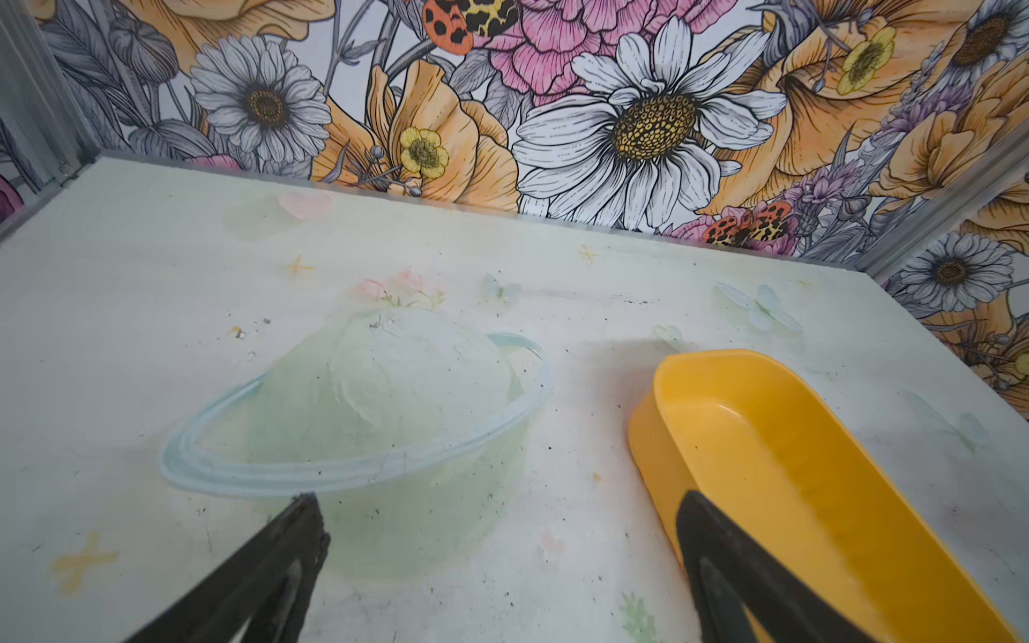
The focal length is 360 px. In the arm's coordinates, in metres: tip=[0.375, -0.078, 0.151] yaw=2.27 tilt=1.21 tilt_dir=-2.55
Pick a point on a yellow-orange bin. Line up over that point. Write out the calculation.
Yellow-orange bin: pixel (780, 474)
Where the gripper would land: (436, 589)
Offset right in the picture ≈ 0.287 m
Offset up in the picture ≈ 0.083 m
Picture right, in the arm's axes = (cos(yaw), sin(yaw)) = (cos(2.27), sin(2.27)) = (-0.644, 0.765)
Picture up, in the arm's axes = (-sin(yaw), cos(yaw)) = (-0.765, -0.644)
Move = offset right · picture right + offset up · picture up = 0.287 · (-0.644, 0.765) + 0.083 · (-0.765, -0.644) = (-0.248, 0.166) m
Target = tip + move = (0.375, -0.078) + (-0.248, 0.166) = (0.127, 0.088) m
Distance to move = √((-0.248)² + 0.166²) = 0.298 m
Lined up before the move (within 0.02 m)? 0.298 ≥ 0.02, so no
